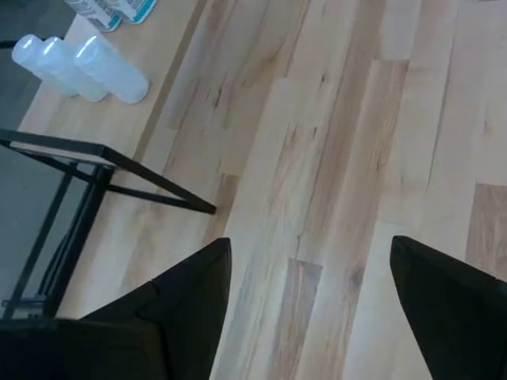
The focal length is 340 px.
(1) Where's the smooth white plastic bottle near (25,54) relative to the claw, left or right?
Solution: Left
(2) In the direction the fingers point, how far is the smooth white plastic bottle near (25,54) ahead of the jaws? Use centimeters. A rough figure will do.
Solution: 26 centimeters
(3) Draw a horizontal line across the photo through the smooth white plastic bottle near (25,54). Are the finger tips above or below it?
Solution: Below
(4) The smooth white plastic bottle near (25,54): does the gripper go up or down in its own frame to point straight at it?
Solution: Up
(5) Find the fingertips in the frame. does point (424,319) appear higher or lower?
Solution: Lower
